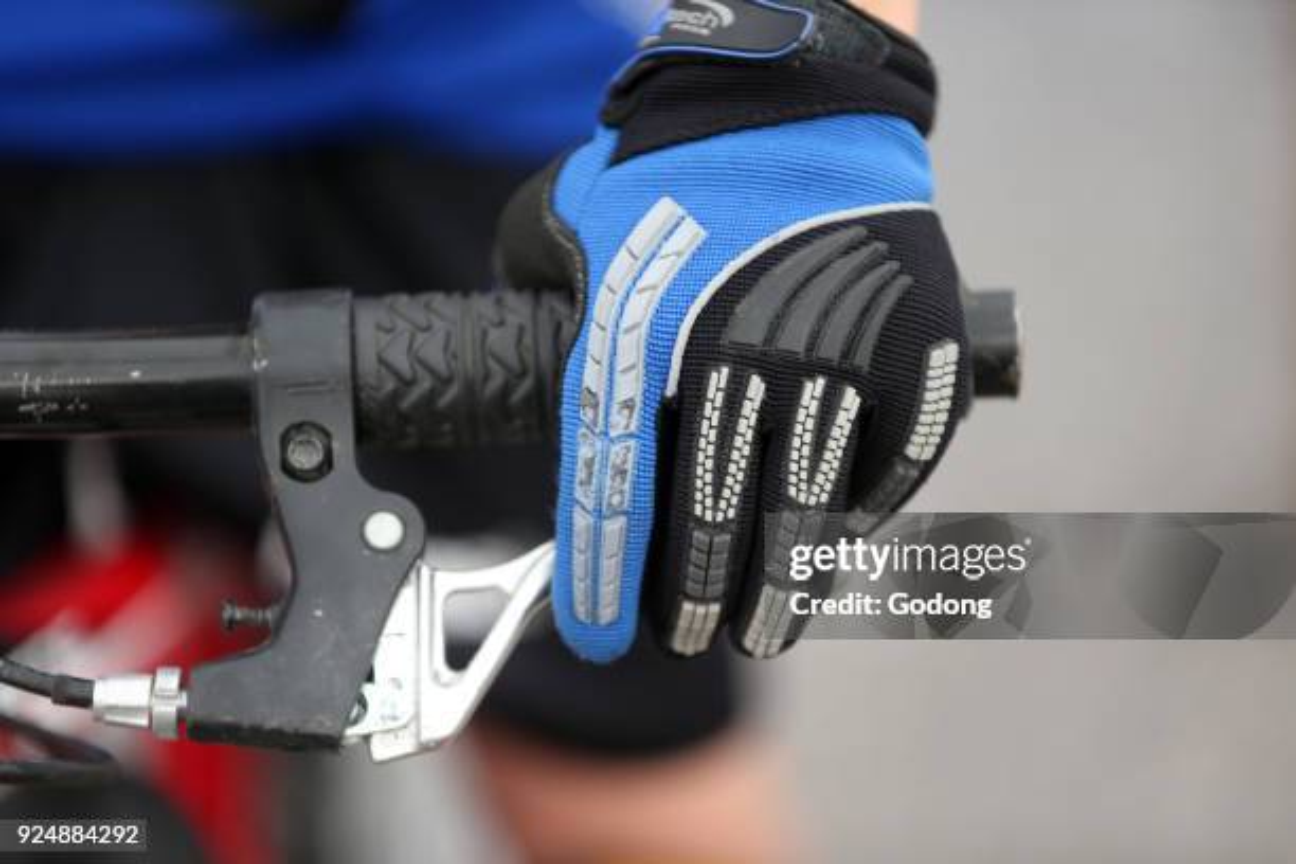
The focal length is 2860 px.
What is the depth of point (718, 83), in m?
0.597
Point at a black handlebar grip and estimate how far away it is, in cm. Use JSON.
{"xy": [526, 361], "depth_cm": 59.6}
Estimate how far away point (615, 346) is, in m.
0.573
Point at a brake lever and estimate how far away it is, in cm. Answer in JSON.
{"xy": [339, 581], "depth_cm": 58.0}
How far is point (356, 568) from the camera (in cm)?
58.1
